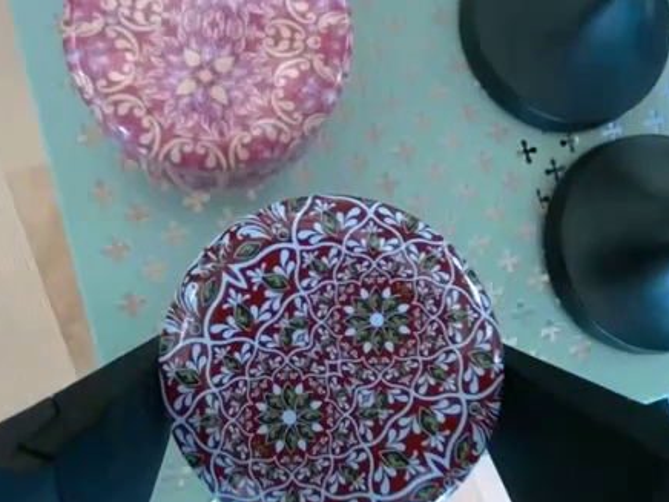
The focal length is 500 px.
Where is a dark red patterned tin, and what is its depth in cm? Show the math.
Position in the image: (333, 369)
Opposite edges: (168, 407), (496, 328)
Span in the image = √((496 − 168)² + (407 − 328)²) = 337 px
True span ≈ 5.8 cm
Depth = focal length × true span / span in the image = 500 × 5.8 / 337 = 8.6 cm
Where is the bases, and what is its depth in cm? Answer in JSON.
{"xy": [640, 244], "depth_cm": 14.5}
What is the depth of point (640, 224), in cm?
14.5
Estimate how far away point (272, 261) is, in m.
0.09
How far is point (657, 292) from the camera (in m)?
0.15
